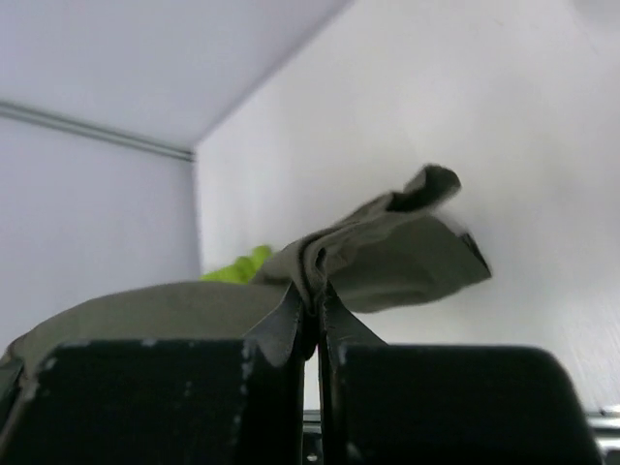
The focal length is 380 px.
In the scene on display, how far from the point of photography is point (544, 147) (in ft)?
1.523

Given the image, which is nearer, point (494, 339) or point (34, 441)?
point (34, 441)

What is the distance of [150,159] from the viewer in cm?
102.6

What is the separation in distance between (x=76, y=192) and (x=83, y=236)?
0.108 m

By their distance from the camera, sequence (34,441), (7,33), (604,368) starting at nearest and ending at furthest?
1. (34,441)
2. (604,368)
3. (7,33)

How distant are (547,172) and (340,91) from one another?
0.399 metres

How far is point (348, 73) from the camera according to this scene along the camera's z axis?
70.5 centimetres

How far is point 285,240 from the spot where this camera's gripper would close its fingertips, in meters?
0.638

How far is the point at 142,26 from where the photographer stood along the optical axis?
2.205 ft

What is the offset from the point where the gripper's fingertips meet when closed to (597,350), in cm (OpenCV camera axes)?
(30.9, 11.1, 26.1)

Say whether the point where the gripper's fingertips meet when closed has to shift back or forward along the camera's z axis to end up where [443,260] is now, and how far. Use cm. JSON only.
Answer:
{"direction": "forward", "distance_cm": 35.4}

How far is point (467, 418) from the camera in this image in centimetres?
3.0

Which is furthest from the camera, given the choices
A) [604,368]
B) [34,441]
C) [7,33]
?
[7,33]

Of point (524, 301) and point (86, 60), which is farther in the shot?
point (86, 60)

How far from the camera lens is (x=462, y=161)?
53.6 centimetres

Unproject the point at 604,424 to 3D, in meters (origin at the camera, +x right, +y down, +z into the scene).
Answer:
(0.305, 0.202, 0.397)

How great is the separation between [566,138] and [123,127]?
923mm

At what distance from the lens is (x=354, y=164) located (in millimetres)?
675

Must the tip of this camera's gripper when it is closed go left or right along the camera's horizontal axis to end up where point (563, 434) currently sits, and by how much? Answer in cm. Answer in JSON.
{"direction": "right", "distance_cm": 2.1}

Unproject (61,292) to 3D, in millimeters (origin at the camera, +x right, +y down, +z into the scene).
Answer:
(-530, 121, 779)

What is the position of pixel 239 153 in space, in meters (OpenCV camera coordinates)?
(-0.187, -0.198, 0.930)

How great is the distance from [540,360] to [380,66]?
2.287ft

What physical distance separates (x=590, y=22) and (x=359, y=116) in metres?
0.340

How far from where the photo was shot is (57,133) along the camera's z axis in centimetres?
87.2

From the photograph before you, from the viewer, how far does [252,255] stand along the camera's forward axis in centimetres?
81.8

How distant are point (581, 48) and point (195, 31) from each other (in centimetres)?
61.8

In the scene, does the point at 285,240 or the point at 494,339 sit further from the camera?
the point at 285,240
